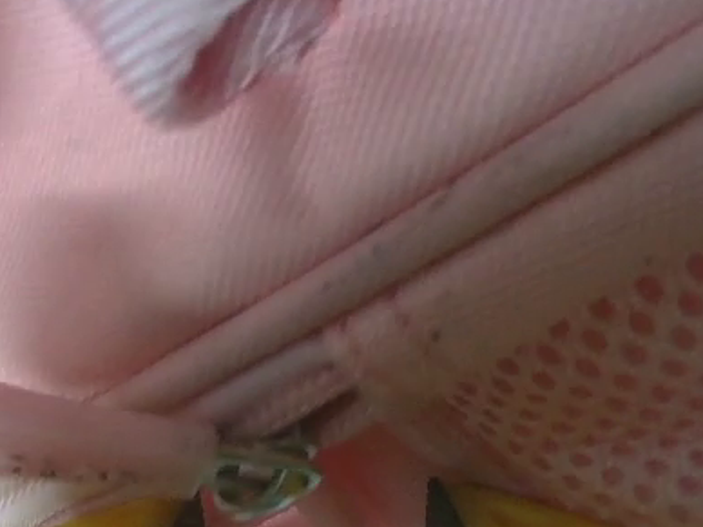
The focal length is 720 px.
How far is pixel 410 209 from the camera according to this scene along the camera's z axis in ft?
0.24

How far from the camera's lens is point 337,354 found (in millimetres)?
78

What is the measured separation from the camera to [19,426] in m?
0.07

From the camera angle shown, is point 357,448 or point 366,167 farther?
point 357,448

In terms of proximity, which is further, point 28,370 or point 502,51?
point 28,370

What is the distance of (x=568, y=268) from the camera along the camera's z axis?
0.07 m

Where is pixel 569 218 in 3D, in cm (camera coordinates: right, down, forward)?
(2.1, -0.4, 7.1)

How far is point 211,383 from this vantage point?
0.276 ft

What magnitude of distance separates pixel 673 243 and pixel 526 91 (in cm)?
2.1

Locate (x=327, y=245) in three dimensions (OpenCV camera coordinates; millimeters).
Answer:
(-3, -2, 76)

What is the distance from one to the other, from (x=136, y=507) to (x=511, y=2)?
0.07 meters

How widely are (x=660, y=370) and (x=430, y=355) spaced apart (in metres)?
0.02

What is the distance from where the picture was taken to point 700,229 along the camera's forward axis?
0.231ft

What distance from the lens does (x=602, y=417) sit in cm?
8.1

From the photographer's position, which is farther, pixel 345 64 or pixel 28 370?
pixel 28 370

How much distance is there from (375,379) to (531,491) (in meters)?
0.02

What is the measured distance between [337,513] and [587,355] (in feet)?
0.13

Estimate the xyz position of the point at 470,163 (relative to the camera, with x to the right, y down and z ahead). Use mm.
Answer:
(11, -10, 71)

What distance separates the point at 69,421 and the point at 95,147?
30 mm

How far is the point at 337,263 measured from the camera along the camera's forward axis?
76 millimetres

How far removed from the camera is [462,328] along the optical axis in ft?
0.25
